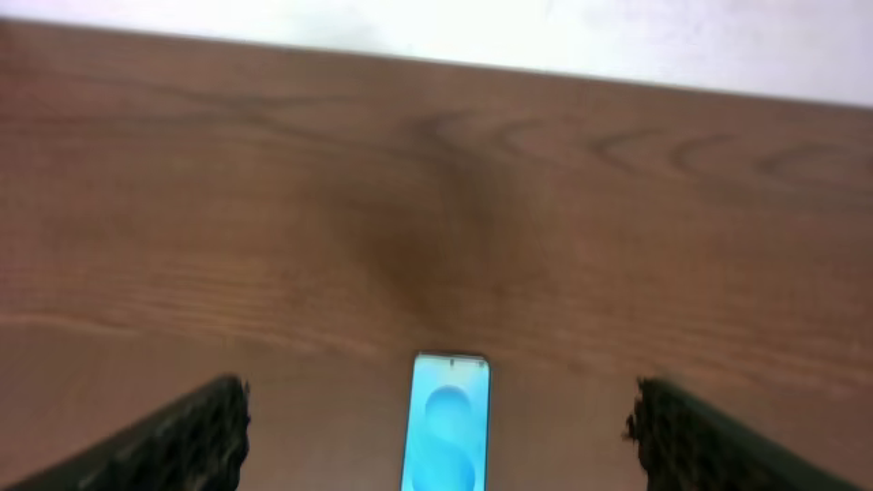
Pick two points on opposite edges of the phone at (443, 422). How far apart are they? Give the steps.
Actual size: about 6.7 cm
Edges: (408, 421), (487, 425)
Apparent size = sqrt((487 - 408)^2 + (425 - 421)^2) = 79 px
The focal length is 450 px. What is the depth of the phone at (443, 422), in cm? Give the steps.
Depth = focal length * actual size / apparent size = 450 * 6.7 / 79 = 38.2 cm
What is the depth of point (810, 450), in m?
0.390
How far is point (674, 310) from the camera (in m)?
0.431
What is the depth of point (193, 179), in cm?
45.2
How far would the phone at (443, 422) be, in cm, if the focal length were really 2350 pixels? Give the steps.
Depth = focal length * actual size / apparent size = 2350 * 6.7 / 79 = 199.3 cm
